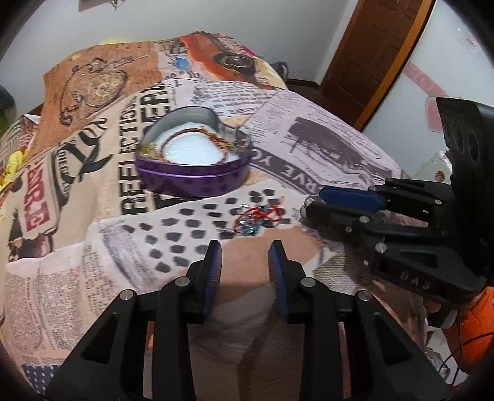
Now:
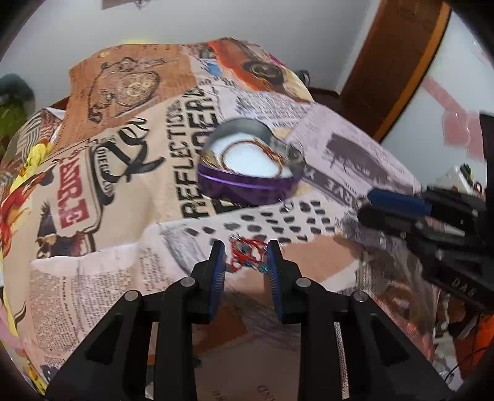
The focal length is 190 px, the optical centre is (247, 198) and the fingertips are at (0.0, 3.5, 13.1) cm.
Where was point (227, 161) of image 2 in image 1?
[167, 152]
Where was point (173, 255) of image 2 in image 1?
[110, 253]
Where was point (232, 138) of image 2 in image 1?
[177, 128]
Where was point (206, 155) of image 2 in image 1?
[144, 147]
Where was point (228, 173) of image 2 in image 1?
[168, 165]
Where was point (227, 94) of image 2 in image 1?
[185, 86]
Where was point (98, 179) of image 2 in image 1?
[59, 182]
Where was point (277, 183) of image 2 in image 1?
[221, 172]
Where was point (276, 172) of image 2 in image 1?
[220, 160]
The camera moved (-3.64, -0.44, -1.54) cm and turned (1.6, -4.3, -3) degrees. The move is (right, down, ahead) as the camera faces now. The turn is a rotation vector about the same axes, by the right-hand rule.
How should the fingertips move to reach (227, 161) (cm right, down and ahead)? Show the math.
Same point in image 1: (167, 152)
Lens distortion: too large to triangulate
Depth by eye ≈ 16.9 cm
Right of the camera = (x − centre x) × depth ÷ focal length = (227 − 247) × 16.9 ÷ 190 = -1.8 cm
Down from the camera = (y − centre y) × depth ÷ focal length = (161 − 198) × 16.9 ÷ 190 = -3.3 cm
Offset = (right, down, depth) − fingertips = (-1.8, -3.3, 16.9) − (0.0, 3.5, 13.1) = (-1.8, -6.8, 3.8) cm
Is that point where the fingertips would close? no
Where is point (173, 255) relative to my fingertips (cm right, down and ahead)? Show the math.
Same point in image 1: (110, 253)
Lens distortion: too large to triangulate
Depth by eye ≈ 12.3 cm
Right of the camera ≈ -5.3 cm
Down from the camera ≈ 4.0 cm
Offset = (right, down, depth) − fingertips = (-5.3, 4.0, 12.3) − (0.0, 3.5, 13.1) = (-5.3, 0.5, -0.8) cm
Is that point where the fingertips would close? no
